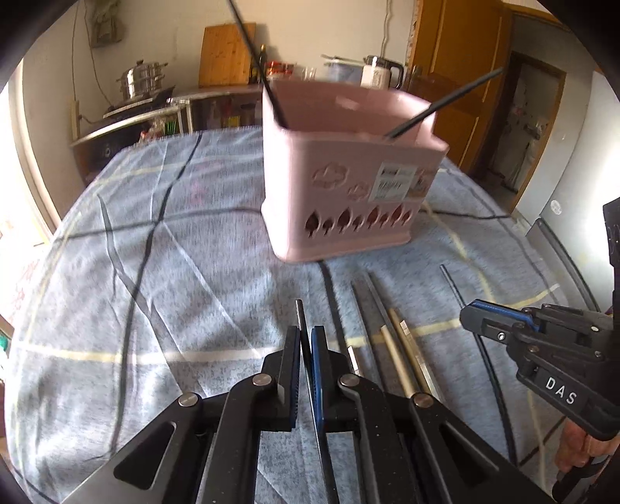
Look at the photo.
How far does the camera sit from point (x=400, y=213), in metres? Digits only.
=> 0.21
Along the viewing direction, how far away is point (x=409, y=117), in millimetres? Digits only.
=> 187
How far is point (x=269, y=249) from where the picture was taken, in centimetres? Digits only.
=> 21
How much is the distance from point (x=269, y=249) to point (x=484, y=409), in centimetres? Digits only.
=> 23
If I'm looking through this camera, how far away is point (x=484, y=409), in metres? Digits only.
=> 0.12
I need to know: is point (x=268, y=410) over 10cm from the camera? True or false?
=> False
